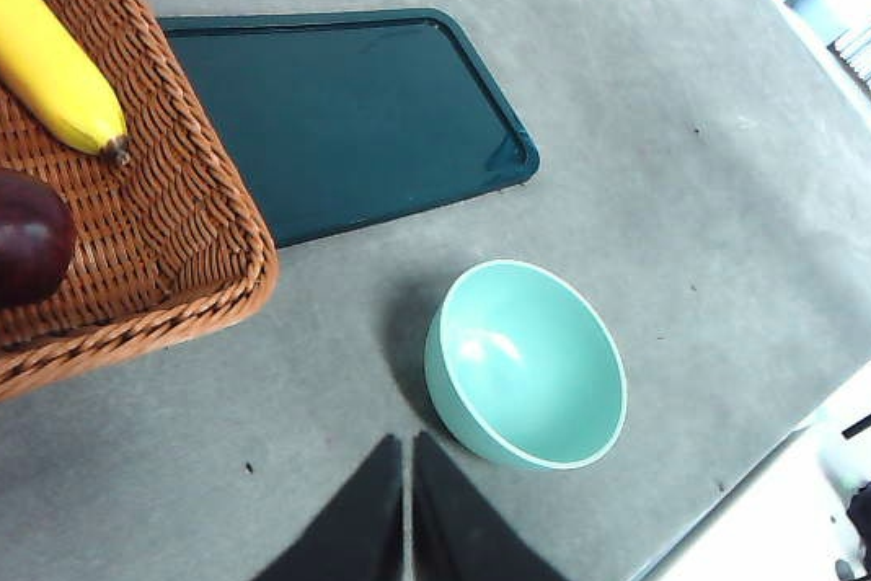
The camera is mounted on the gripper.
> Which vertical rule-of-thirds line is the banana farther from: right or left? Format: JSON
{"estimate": "right"}
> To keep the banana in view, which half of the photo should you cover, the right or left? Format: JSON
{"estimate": "right"}
